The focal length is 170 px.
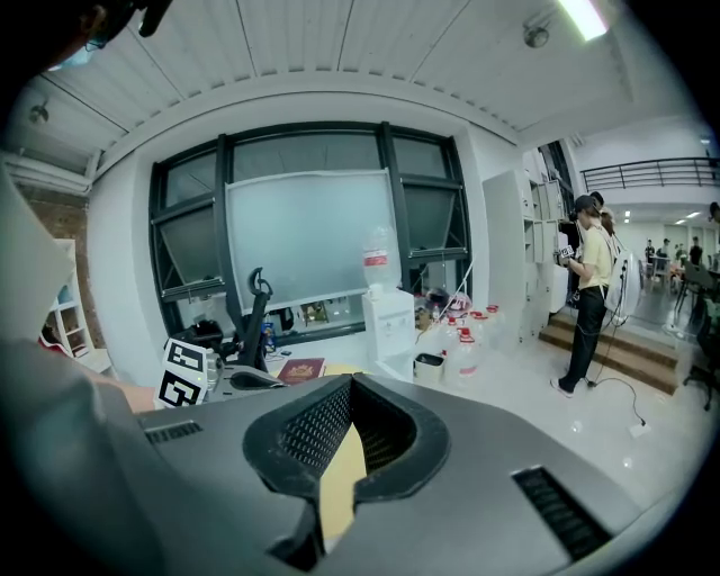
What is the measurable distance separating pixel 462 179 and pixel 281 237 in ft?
6.964

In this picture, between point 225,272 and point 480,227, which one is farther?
point 480,227

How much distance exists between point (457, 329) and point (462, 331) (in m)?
0.109

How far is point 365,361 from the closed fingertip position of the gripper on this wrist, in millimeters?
1307

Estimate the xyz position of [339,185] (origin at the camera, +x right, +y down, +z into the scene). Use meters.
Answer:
(-0.185, -0.985, 1.474)

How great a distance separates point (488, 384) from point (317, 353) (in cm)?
149.5

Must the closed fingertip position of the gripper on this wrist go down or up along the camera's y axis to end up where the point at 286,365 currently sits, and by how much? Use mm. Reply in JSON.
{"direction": "down", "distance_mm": 247}

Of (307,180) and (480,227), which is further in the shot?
(480,227)

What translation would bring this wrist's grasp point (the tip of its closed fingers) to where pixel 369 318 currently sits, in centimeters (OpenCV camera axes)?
(8.4, 16.4, 108.6)

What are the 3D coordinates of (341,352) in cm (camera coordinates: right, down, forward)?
(-14.9, 55.6, 141.7)

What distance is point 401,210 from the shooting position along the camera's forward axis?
155.4 cm

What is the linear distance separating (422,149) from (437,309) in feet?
6.361

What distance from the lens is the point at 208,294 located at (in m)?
1.282

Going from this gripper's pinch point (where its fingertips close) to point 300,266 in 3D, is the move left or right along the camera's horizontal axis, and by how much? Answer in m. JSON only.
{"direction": "left", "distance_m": 0.525}

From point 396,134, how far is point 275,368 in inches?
104.02

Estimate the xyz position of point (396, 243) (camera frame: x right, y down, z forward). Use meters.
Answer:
(0.258, -0.306, 1.125)

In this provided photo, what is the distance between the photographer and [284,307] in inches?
62.79

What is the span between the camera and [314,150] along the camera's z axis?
1.435 meters

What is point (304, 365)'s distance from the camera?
59.9 centimetres

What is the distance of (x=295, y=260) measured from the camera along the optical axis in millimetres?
1497

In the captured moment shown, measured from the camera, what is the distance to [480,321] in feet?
4.464

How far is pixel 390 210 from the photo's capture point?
5.306 feet

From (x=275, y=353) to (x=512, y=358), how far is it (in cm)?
229.9

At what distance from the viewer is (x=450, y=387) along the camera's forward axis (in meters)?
1.178
